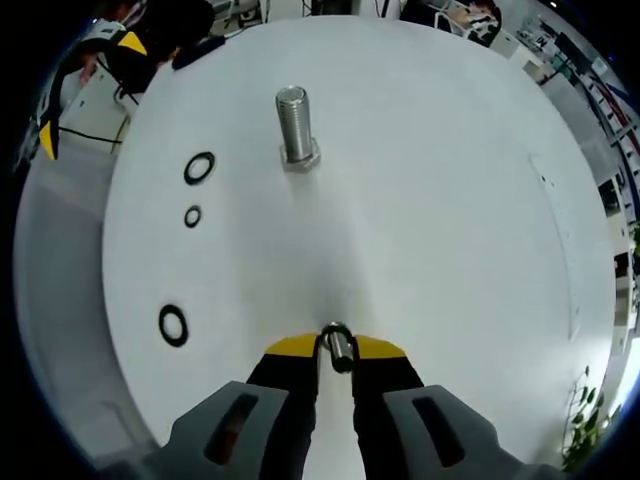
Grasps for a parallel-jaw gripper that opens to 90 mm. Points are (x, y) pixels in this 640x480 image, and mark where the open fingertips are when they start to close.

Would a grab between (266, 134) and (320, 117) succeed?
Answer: Yes

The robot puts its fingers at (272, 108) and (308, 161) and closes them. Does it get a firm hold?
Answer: Yes

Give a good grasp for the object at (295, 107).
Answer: [[265, 136], [326, 127]]

